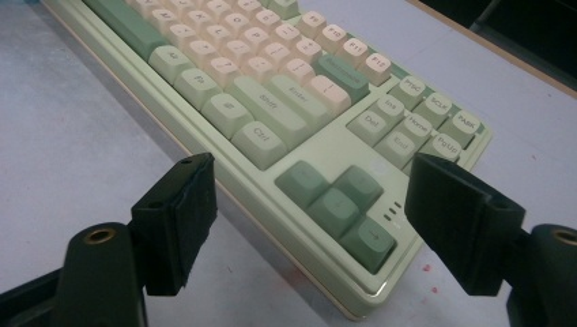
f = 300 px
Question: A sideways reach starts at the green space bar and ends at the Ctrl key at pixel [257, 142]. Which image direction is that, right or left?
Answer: right

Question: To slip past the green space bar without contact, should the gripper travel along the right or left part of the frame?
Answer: right

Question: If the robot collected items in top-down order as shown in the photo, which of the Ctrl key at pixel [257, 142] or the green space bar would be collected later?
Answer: the Ctrl key

